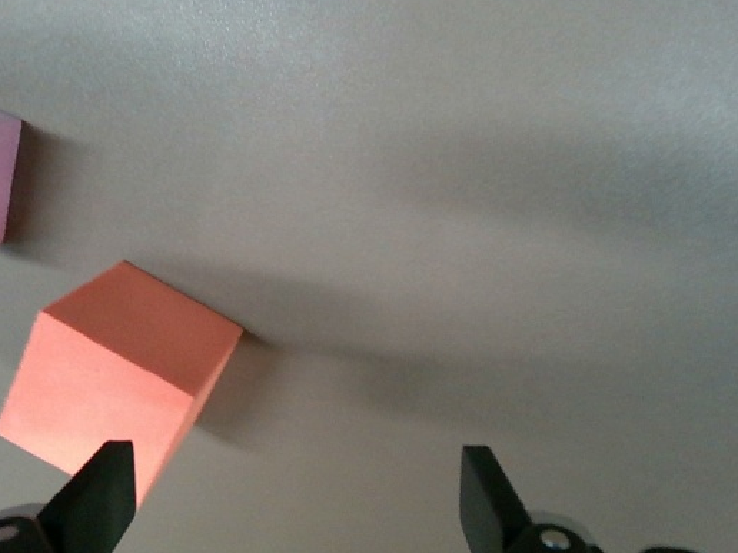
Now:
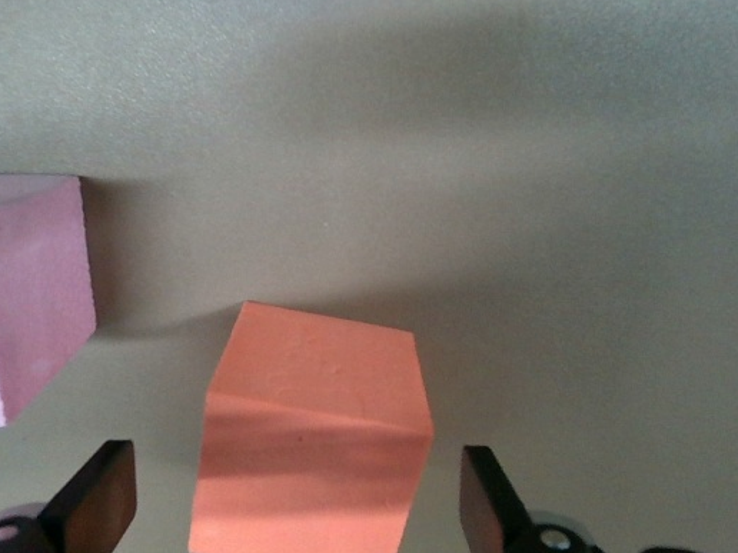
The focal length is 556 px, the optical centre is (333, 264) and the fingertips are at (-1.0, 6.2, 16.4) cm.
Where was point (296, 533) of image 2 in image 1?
[78, 443]
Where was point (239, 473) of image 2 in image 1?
[47, 382]
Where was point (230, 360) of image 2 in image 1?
[75, 296]
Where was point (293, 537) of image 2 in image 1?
[75, 445]
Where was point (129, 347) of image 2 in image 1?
[22, 265]
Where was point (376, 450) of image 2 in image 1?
[151, 398]
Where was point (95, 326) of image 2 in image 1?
[1, 240]
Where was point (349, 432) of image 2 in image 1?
[135, 377]
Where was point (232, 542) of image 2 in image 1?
[28, 434]
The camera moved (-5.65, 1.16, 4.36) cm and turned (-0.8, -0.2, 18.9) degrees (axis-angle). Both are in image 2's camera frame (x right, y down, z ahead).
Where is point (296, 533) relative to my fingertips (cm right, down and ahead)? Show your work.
In image 1: (78, 443)
Lens distortion: small
Corrected for the turn = (78, 443) rotated by (0.8, 0.2, -18.9) degrees = (152, 506)
Parallax in x = 152 − 296 = -144 px
Pixels from centre = 152 − 333 = -181 px
Depth = (focal length × move right − pixels from centre × move ahead) ÷ parallax = (556 × (-5.65) − (-181) × 4.36) ÷ (-144) = (-3141.4 − (-789.16)) ÷ (-144) = -2352.24 ÷ (-144) = 16.3 cm
Right of the camera = (x − centre x) × depth ÷ focal length = (296 − 333) × 16.3 ÷ 556 = -1.1 cm
Down from the camera = (y − centre y) × depth ÷ focal length = (533 − 264) × 16.3 ÷ 556 = 7.9 cm
Offset = (right, down, depth) − fingertips = (-1.1, 7.9, 16.3) − (-1.0, 6.2, 16.4) = (-0.1, 1.7, -0.1) cm
Is that point where the fingertips would close? maybe
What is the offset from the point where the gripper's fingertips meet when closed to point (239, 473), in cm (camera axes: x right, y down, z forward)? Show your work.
In image 1: (47, 382)
Lens distortion: small
Corrected for the turn = (47, 382) rotated by (0.8, 0.2, -18.9) degrees = (103, 459)
Parallax in x = 103 − 239 = -136 px
Pixels from centre = 103 − 333 = -230 px
Depth = (focal length × move right − pixels from centre × move ahead) ÷ parallax = (556 × (-5.65) − (-230) × 4.36) ÷ (-136) = (-3141.4 − (-1002.8)) ÷ (-136) = -2138.6 ÷ (-136) = 15.7 cm
Right of the camera = (x − centre x) × depth ÷ focal length = (239 − 333) × 15.7 ÷ 556 = -2.7 cm
Down from the camera = (y − centre y) × depth ÷ focal length = (473 − 264) × 15.7 ÷ 556 = 5.9 cm
Offset = (right, down, depth) − fingertips = (-2.7, 5.9, 15.7) − (-1.0, 6.2, 16.4) = (-1.7, -0.3, -0.7) cm
Is that point where the fingertips would close? yes
